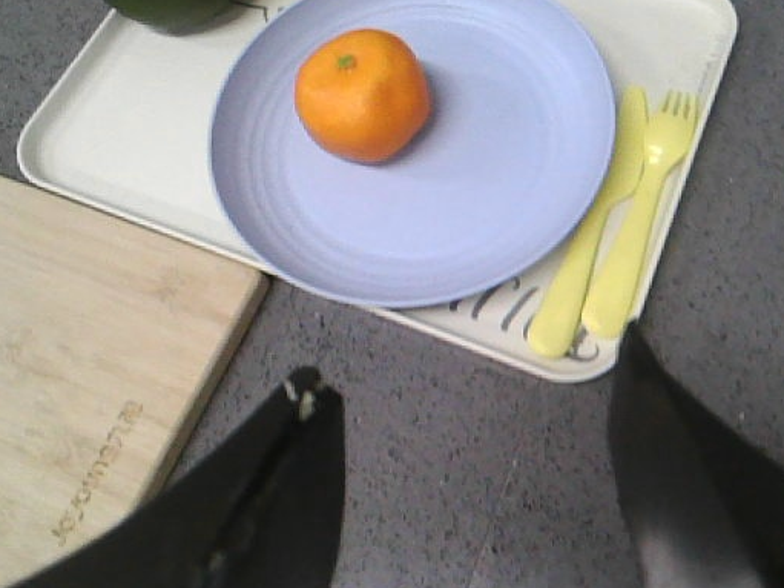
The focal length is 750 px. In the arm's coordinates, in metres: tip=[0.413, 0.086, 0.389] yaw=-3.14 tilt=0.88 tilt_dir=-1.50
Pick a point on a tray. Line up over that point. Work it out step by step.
Tray: pixel (115, 142)
Where the gripper would land: (528, 566)
Offset right in the picture: about -0.240 m
Offset up in the picture: about 0.240 m
Picture right, in the arm's axes = (cos(yaw), sin(yaw)) = (cos(-3.14), sin(-3.14)) = (-1.000, -0.002)
Picture up, in the arm's axes = (-sin(yaw), cos(yaw)) = (0.002, -1.000)
Move = offset right * picture right + offset up * picture up = -0.240 * (-1.000, -0.002) + 0.240 * (0.002, -1.000) = (0.240, -0.240) m
New position = tip + move = (0.413, 0.086) + (0.240, -0.240) = (0.653, -0.154) m
Distance to move = sqrt(0.240^2 + (-0.240)^2) = 0.339 m
Lined up to begin with (within 0.02 m)? 0.339 >= 0.02, so no
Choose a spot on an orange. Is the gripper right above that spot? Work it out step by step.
Orange: pixel (361, 88)
Where the gripper would land: (528, 566)
Offset right in the picture: about -0.072 m
Offset up in the picture: about 0.219 m
Picture right, in the arm's axes = (cos(yaw), sin(yaw)) = (cos(-3.14), sin(-3.14)) = (-1.000, -0.002)
Picture up, in the arm's axes = (-sin(yaw), cos(yaw)) = (0.002, -1.000)
Move = offset right * picture right + offset up * picture up = -0.072 * (-1.000, -0.002) + 0.219 * (0.002, -1.000) = (0.072, -0.219) m
New position = tip + move = (0.413, 0.086) + (0.072, -0.219) = (0.485, -0.133) m
Distance to move = sqrt(0.072^2 + (-0.219)^2) = 0.231 m
Lined up (within 0.02 m)? 0.231 >= 0.02, so no
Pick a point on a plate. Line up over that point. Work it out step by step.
Plate: pixel (433, 226)
Where the gripper would land: (528, 566)
Offset right in the picture: about -0.044 m
Offset up in the picture: about 0.172 m
Picture right, in the arm's axes = (cos(yaw), sin(yaw)) = (cos(-3.14), sin(-3.14)) = (-1.000, -0.002)
Picture up, in the arm's axes = (-sin(yaw), cos(yaw)) = (0.002, -1.000)
Move = offset right * picture right + offset up * picture up = -0.044 * (-1.000, -0.002) + 0.172 * (0.002, -1.000) = (0.044, -0.172) m
New position = tip + move = (0.413, 0.086) + (0.044, -0.172) = (0.457, -0.086) m
Distance to move = sqrt(0.044^2 + (-0.172)^2) = 0.178 m
Lined up to begin with (within 0.02 m)? 0.178 >= 0.02, so no
